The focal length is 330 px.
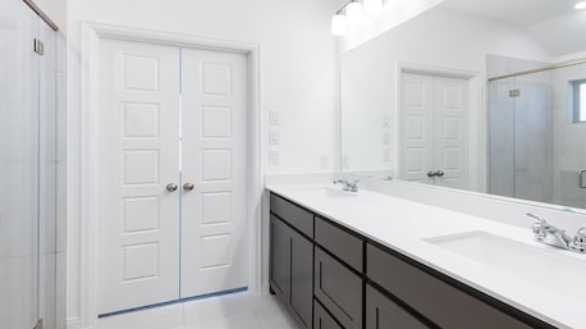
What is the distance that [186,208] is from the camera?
262 centimetres

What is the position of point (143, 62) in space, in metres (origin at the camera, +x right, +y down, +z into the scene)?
(-1.08, -0.75, 2.46)

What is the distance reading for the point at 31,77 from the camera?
1858mm

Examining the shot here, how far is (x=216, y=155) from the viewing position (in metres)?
2.68

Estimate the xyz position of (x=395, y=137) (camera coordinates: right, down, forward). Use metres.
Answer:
(0.71, -0.19, 2.18)

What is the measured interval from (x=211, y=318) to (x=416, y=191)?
64.3 inches

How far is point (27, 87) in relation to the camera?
182cm

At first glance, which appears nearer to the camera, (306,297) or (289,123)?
(306,297)

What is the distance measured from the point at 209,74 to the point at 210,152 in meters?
0.61

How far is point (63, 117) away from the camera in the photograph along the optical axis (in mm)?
2216

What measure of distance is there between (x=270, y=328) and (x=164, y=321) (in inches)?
29.1

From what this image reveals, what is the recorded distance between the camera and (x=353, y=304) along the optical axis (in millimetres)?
1395

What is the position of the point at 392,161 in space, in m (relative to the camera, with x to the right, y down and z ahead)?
(0.70, -0.02, 2.23)

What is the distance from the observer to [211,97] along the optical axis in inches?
104

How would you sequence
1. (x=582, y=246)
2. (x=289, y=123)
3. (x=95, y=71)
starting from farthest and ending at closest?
(x=289, y=123), (x=95, y=71), (x=582, y=246)

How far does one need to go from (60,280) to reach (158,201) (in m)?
0.73

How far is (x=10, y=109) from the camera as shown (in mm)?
1684

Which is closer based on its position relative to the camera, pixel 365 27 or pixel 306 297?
pixel 306 297

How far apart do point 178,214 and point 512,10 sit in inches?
96.9

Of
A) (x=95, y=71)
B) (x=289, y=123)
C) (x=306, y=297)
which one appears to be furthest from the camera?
(x=289, y=123)

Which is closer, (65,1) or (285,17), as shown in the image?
(65,1)

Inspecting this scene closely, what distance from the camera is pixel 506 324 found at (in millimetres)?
732

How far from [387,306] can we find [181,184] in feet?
6.19
